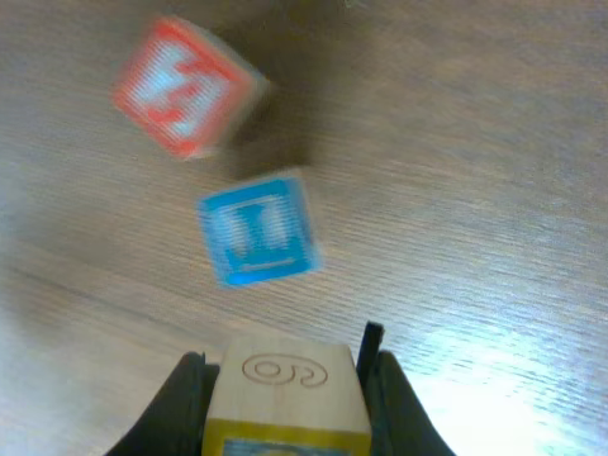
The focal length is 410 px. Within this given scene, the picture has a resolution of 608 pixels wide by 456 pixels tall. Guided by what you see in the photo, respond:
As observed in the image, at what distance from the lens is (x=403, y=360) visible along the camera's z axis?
0.532 ft

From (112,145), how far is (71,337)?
98mm

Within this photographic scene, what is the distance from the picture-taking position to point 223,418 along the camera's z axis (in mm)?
61

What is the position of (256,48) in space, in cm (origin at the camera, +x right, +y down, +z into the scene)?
(-1.7, -6.2, 14.1)

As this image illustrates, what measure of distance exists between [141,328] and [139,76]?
0.11m

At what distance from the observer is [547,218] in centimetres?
14.1

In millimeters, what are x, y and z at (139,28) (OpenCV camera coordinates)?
(-61, -74, 146)

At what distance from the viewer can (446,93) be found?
136mm

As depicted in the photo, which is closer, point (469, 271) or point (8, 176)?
point (469, 271)

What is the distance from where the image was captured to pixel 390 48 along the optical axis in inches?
5.33

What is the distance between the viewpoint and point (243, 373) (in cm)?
7.8

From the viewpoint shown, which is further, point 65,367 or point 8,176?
point 65,367

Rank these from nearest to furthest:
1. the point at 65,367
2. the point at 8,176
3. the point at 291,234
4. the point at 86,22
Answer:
the point at 291,234 → the point at 86,22 → the point at 8,176 → the point at 65,367

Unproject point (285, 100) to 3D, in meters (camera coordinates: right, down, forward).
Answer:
(-0.007, -0.045, 0.144)

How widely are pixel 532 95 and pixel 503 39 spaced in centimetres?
1.9

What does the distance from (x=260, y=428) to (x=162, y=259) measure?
11.8 cm

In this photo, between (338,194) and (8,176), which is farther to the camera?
(8,176)

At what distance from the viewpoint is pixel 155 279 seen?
17.2cm

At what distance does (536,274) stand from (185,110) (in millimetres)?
127

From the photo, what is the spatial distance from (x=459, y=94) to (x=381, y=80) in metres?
0.03

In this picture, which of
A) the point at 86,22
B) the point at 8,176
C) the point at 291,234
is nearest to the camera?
the point at 291,234

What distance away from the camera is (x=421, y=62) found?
13.5 centimetres

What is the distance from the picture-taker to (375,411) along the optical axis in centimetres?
6.7
